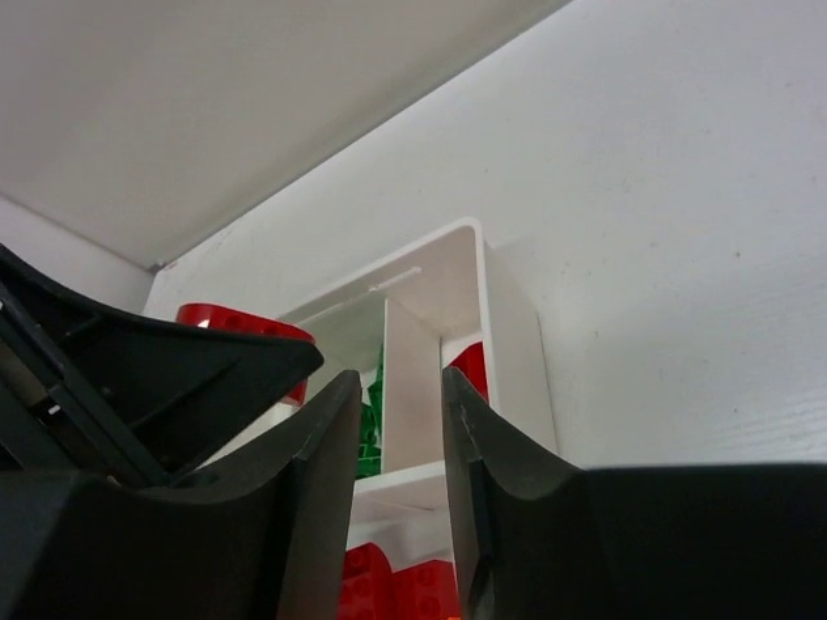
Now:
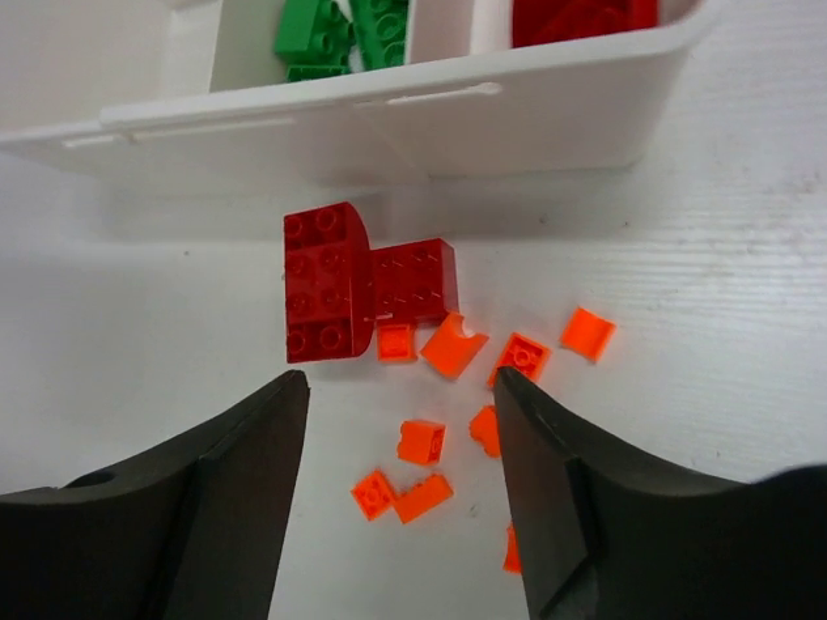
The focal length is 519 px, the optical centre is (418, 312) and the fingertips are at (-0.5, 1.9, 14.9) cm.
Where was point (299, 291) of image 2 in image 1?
[343, 614]
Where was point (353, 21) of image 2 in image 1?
[373, 408]
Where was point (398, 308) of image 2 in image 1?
[411, 617]
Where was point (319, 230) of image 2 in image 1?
[353, 566]
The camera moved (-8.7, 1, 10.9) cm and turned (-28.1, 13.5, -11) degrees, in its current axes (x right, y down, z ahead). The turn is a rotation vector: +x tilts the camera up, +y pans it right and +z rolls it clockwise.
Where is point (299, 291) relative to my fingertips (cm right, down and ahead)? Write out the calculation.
Match in image 1: (343, 614)
Lens distortion: small
Without the rotation = (343, 614) rotated by (28.1, -13.5, 11) degrees = (199, 312)
Shift in x = 199 − 299 = -100 px
Pixels from centre = 199 − 418 = -219 px
Depth = (focal length × move right − pixels from centre × move ahead) ÷ shift = (519 × (-8.7) − (-219) × 10.9) ÷ (-100) = (-4515.3 − (-2387.1)) ÷ (-100) = -2128.2 ÷ (-100) = 21.3 cm
Right of the camera = (x − centre x) × depth ÷ focal length = (299 − 418) × 21.3 ÷ 519 = -4.9 cm
Down from the camera = (y − centre y) × depth ÷ focal length = (291 − 312) × 21.3 ÷ 519 = -0.9 cm
From the fingertips = (right, down, depth) − fingertips = (-4.9, -0.9, 21.3) − (-0.5, 1.9, 14.9) = (-4.4, -2.8, 6.4) cm
Between the fingers? no
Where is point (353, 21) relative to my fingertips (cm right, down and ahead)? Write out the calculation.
Match in image 1: (373, 408)
Lens distortion: small
Without the rotation = (373, 408) rotated by (28.1, -13.5, 11) degrees = (246, 121)
Shift in x = 246 − 353 = -107 px
Pixels from centre = 246 − 418 = -172 px
Depth = (focal length × move right − pixels from centre × move ahead) ÷ shift = (519 × (-8.7) − (-172) × 10.9) ÷ (-107) = (-4515.3 − (-1874.8)) ÷ (-107) = -2640.5 ÷ (-107) = 24.7 cm
Right of the camera ≈ -3.1 cm
Down from the camera ≈ -14.0 cm
From the fingertips = (right, down, depth) − fingertips = (-3.1, -14.0, 24.7) − (-0.5, 1.9, 14.9) = (-2.6, -15.9, 9.8) cm
Between the fingers? no
